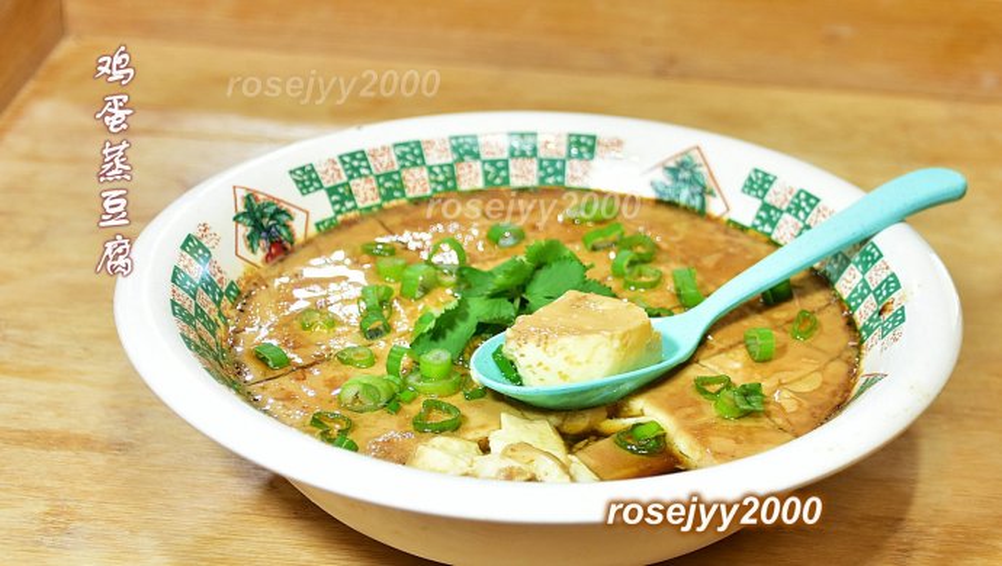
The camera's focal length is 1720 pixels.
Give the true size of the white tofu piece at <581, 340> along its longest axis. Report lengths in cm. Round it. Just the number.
4

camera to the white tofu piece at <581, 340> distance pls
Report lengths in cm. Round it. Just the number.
41

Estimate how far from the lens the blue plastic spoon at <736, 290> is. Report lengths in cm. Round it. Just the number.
46

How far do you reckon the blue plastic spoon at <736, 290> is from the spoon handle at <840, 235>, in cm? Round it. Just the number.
3

